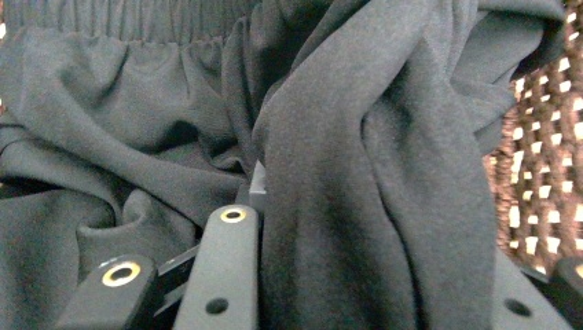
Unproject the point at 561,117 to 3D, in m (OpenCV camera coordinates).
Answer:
(0.187, -0.033, 0.205)

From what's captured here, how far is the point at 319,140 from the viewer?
6.7 centimetres

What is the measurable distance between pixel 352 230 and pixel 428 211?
1.5 centimetres

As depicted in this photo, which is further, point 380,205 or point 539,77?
point 539,77

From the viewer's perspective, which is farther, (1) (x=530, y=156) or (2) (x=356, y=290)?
(1) (x=530, y=156)

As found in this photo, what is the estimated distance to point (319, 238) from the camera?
0.206 ft

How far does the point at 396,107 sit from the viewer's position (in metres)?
0.071

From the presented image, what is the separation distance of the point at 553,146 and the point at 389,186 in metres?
0.207

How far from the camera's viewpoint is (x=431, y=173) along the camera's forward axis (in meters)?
0.061

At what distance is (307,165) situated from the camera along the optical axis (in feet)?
0.222

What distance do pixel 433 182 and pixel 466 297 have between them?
0.022 metres

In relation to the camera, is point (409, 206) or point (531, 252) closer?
point (409, 206)

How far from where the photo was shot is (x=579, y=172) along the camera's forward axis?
187 mm

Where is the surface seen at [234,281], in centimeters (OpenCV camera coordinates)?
(-1.2, 2.4, 6.1)

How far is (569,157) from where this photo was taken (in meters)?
0.194

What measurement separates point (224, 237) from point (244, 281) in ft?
0.052

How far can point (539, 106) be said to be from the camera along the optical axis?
0.210 meters
